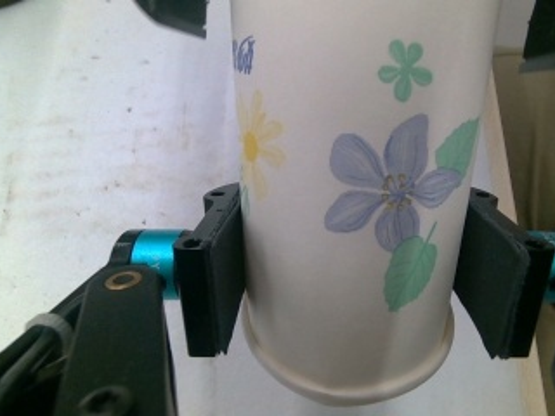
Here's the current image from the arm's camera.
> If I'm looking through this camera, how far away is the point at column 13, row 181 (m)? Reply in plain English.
From the lens, the point at column 13, row 181 is about 0.225 metres away.
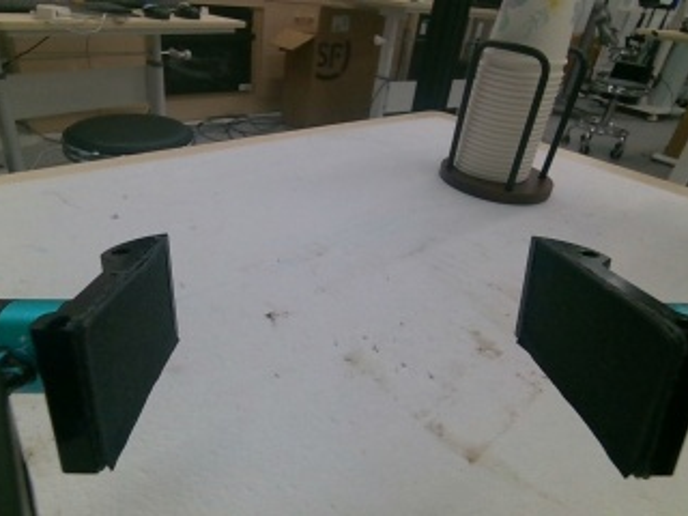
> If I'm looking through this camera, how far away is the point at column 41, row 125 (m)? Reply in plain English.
From the lens, the point at column 41, row 125 is about 2.187 metres away.
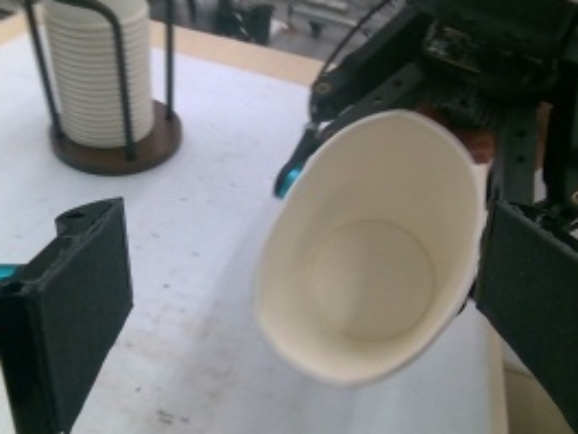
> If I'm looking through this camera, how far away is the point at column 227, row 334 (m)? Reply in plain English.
From the lens, the point at column 227, row 334 is about 0.272 metres away.
